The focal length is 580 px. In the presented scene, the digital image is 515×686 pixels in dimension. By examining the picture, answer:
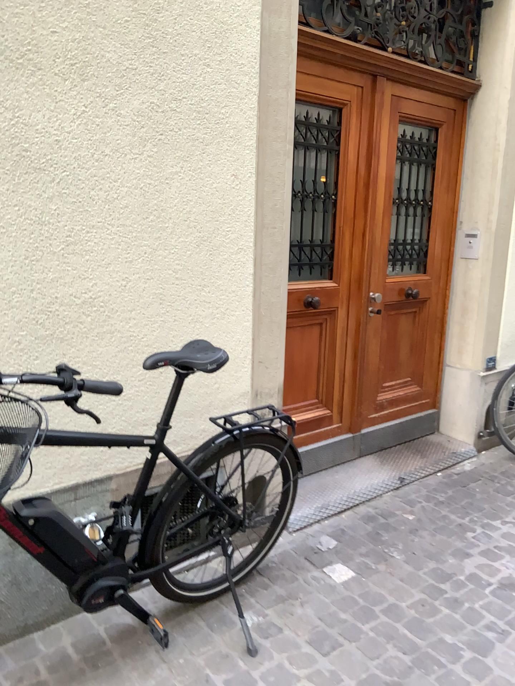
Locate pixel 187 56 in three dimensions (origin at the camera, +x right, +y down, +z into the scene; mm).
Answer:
(-245, -985, 1990)

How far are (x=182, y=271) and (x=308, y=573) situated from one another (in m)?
1.34

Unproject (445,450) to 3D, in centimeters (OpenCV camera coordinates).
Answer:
(116, 68, 359)

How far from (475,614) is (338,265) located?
1749mm

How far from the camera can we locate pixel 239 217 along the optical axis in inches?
88.8

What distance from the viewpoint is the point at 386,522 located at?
281 cm

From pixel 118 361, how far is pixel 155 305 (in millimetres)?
243

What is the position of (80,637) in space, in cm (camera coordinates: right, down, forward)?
(-61, 102, 197)

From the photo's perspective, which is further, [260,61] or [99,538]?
[260,61]

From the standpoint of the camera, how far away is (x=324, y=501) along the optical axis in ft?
9.46

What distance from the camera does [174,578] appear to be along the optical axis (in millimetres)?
2109

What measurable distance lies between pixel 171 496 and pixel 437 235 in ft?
7.96

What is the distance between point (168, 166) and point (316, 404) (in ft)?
5.38

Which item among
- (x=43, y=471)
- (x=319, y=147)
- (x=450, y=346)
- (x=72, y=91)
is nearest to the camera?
(x=72, y=91)

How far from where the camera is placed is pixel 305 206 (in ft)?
9.53

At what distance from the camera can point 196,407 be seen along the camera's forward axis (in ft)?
7.51

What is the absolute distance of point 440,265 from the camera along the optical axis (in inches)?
143

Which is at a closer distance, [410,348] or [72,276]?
[72,276]

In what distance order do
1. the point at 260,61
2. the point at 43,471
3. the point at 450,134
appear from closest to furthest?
the point at 43,471 < the point at 260,61 < the point at 450,134

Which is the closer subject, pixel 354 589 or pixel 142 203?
pixel 142 203

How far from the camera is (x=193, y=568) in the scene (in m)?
2.35

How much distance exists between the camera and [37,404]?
1.28 m

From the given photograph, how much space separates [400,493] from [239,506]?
1189 millimetres
